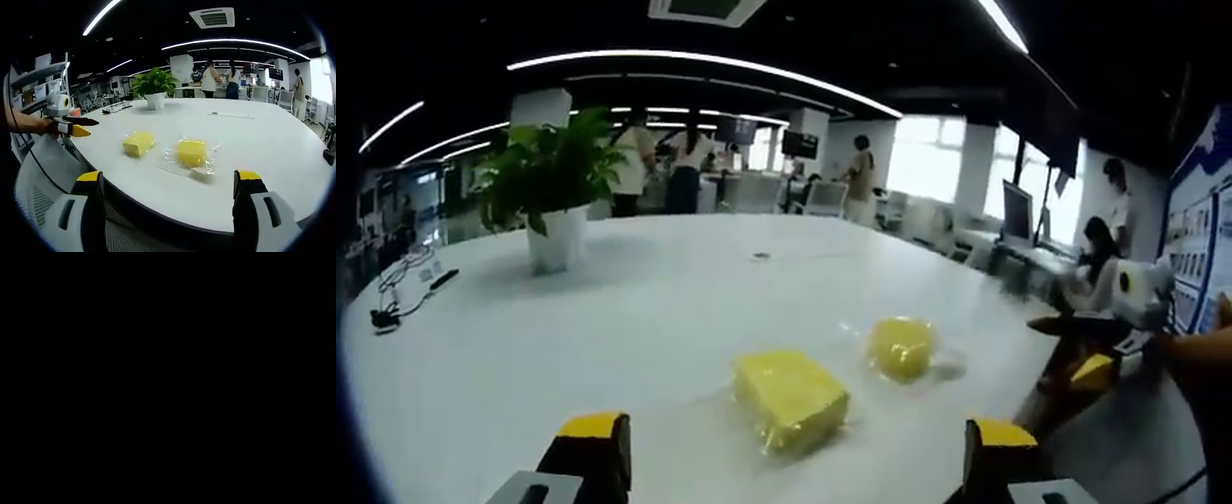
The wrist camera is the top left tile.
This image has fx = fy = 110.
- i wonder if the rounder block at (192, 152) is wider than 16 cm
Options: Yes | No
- No
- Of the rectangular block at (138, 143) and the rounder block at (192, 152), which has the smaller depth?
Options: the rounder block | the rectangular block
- the rounder block
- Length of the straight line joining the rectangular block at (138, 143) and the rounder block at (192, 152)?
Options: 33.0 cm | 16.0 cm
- 16.0 cm
